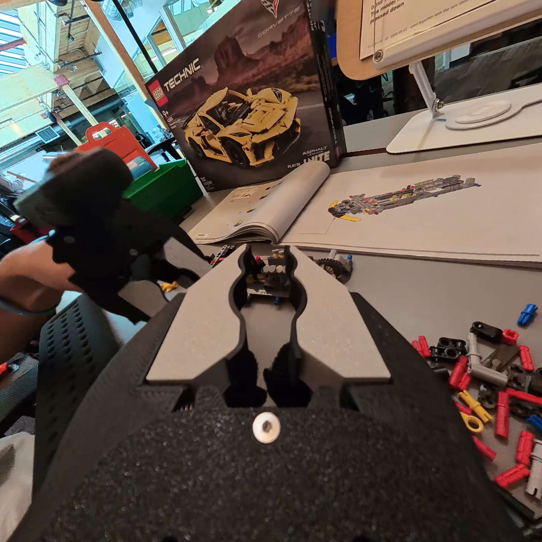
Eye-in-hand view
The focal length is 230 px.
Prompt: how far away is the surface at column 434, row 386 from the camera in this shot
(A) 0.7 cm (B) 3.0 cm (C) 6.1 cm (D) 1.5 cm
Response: C

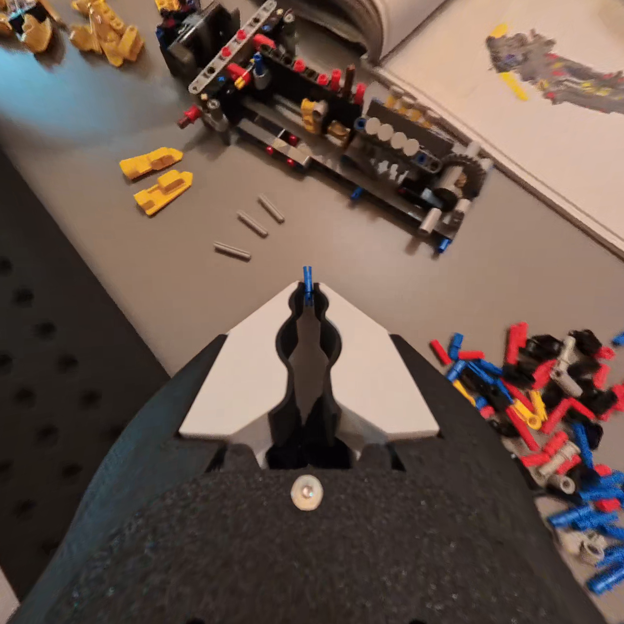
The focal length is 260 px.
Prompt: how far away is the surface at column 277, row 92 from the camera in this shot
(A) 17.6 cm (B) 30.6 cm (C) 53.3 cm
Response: A

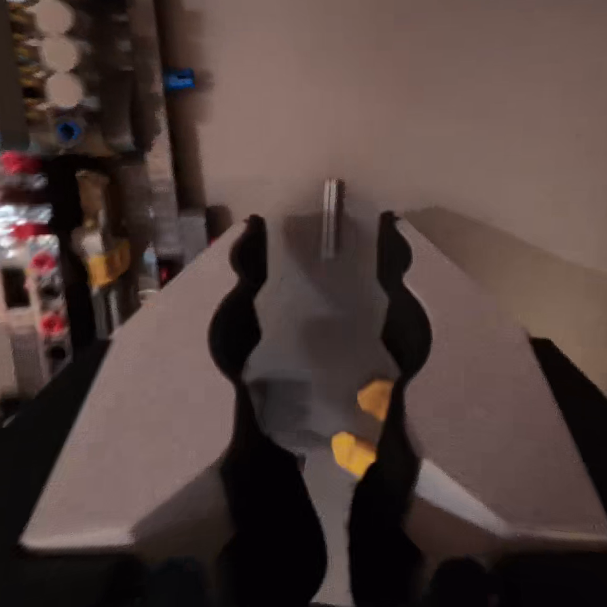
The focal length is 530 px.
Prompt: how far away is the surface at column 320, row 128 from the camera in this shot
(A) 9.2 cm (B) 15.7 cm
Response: B

